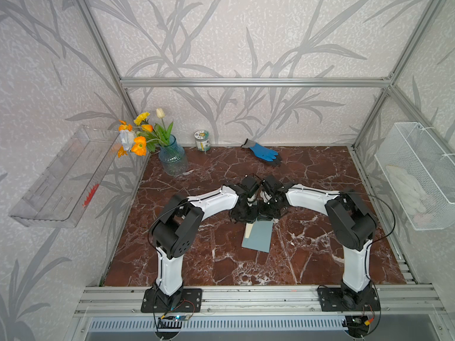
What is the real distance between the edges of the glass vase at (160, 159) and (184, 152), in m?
0.117
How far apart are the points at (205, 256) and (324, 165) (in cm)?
74.5
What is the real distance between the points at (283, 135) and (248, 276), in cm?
74.8
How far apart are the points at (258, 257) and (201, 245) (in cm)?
23.3
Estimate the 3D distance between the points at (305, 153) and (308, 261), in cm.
57.3
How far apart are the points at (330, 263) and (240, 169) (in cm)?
57.7
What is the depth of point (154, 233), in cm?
52.0
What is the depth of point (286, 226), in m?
0.929
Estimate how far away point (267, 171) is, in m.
1.125
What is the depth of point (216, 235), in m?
0.906
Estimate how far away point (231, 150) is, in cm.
122.0
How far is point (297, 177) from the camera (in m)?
1.094
